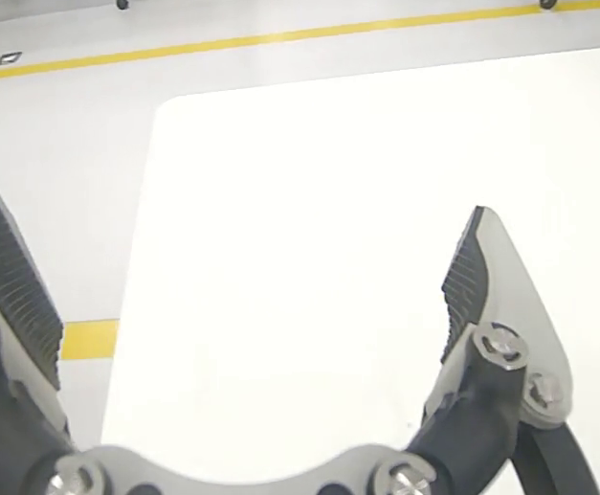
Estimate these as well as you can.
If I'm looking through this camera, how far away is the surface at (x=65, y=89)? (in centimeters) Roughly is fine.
189 centimetres
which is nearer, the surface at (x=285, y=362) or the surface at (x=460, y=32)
the surface at (x=285, y=362)
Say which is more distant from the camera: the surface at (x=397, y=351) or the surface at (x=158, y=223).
the surface at (x=158, y=223)
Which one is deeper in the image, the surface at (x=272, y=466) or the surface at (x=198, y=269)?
the surface at (x=198, y=269)
